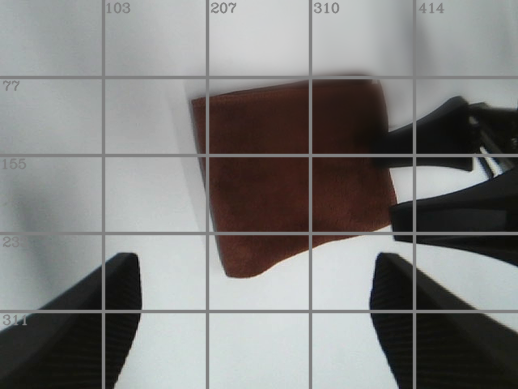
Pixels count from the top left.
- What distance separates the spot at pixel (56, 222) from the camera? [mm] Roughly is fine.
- About 252mm.
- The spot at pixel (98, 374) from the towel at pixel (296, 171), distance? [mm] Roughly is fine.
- approx 226mm
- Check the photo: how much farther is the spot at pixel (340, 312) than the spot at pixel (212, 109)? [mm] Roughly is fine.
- About 80mm further away.
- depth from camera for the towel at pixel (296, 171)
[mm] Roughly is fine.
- Looks like 302mm.
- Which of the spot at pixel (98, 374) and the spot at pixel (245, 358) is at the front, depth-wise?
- The spot at pixel (98, 374) is closer.
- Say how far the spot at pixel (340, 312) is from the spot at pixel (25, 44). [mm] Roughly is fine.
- I'd say 309mm.
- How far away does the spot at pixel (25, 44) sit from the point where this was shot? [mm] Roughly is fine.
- It's roughly 235mm from the lens.
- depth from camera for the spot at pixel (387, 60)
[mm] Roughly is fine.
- I'd estimate 349mm.
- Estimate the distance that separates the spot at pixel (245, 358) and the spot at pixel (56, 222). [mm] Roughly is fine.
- Close to 176mm.
